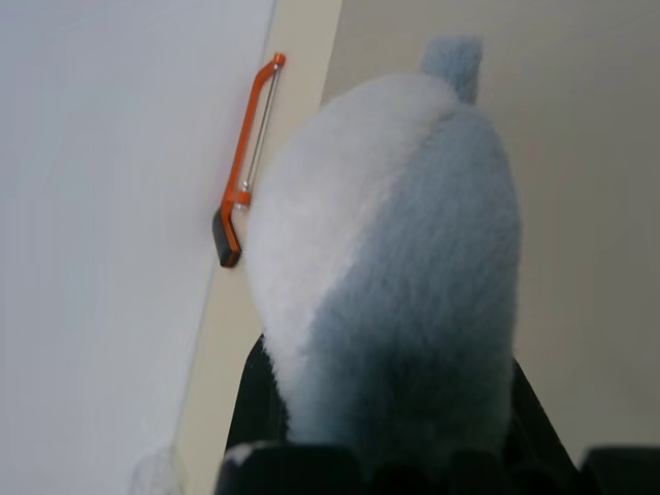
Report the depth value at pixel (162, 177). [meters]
0.495
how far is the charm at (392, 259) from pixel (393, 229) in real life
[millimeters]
4
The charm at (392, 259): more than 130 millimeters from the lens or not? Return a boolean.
False
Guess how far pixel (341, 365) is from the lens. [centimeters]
6.1
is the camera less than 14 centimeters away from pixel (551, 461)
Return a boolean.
True
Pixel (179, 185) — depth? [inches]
19.9
